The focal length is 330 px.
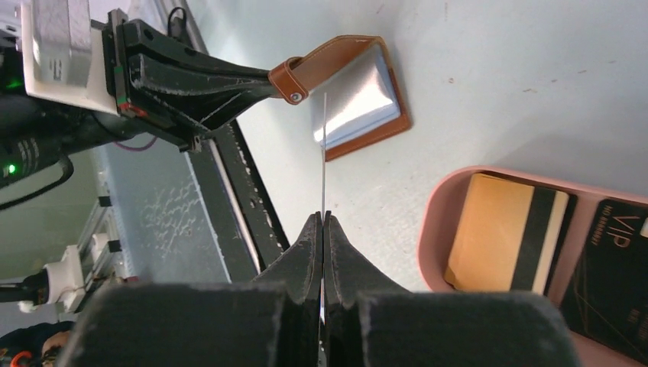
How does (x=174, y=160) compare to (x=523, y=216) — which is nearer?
(x=523, y=216)

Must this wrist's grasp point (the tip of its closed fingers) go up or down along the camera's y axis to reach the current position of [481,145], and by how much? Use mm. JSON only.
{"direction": "up", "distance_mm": 46}

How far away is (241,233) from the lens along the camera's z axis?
45.1 centimetres

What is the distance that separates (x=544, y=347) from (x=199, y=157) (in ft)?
1.772

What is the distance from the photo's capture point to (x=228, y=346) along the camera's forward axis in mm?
29

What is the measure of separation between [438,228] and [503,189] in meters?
0.052

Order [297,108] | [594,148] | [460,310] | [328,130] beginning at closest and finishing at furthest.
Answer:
[460,310], [594,148], [328,130], [297,108]

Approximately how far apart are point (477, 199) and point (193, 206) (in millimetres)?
442

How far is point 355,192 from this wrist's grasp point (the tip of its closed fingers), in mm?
184

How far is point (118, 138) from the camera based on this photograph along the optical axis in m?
0.268

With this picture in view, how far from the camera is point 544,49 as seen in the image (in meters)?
0.225

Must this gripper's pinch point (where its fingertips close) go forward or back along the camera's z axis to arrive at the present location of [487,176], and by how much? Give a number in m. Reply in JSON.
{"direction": "forward", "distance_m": 0.079}

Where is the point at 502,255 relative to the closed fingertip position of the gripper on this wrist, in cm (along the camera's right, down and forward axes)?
(12.0, 3.2, 7.2)

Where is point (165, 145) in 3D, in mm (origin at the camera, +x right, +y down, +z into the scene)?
(-295, -70, 601)

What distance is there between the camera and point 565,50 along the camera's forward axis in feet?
0.712

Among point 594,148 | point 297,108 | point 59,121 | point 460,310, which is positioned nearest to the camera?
point 460,310

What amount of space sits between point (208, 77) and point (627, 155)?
28.8 cm

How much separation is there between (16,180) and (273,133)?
0.820 ft

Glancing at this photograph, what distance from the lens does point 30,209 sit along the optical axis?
1.377m

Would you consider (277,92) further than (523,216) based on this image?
Yes

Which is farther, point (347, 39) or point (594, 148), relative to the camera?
point (347, 39)

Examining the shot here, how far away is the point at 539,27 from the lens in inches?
8.91

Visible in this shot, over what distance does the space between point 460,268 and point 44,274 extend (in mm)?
1089

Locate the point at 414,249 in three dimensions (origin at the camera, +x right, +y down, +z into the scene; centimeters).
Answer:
(7.7, 5.8, 29.0)

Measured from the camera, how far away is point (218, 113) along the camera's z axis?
0.292 meters

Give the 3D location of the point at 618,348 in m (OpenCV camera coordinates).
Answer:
(0.171, 0.096, 0.192)

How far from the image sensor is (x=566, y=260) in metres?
0.212
